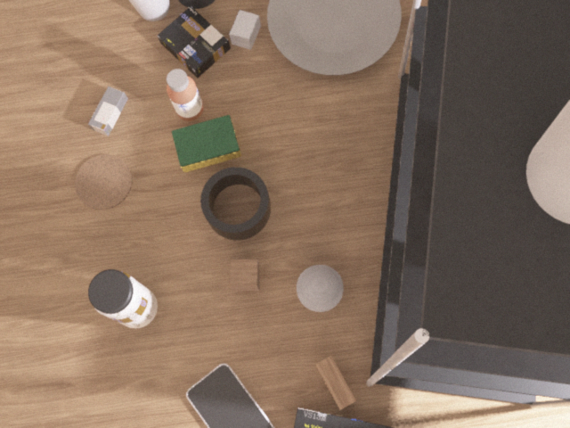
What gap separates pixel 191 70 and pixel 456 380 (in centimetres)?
64.0

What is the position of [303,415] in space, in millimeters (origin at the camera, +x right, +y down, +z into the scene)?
(25, 272, 1013)

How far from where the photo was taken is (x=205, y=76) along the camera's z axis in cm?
119.6

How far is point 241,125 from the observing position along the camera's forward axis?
1.170 meters

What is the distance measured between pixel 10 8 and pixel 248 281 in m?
0.627

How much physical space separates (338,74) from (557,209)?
72.4 centimetres

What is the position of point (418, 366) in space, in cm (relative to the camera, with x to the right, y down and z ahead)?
(15.2, 17.4, 85.3)

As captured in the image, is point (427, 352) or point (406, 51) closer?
point (427, 352)

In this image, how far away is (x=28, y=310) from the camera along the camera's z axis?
3.637ft

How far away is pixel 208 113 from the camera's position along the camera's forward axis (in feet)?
3.865

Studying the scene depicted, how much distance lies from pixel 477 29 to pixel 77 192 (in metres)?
0.776

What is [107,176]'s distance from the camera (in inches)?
45.45

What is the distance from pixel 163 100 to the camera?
118.9cm

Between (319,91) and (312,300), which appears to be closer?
(312,300)

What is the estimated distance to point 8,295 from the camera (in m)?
1.116

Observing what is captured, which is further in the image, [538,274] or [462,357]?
[462,357]

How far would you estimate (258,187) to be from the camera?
1090 millimetres
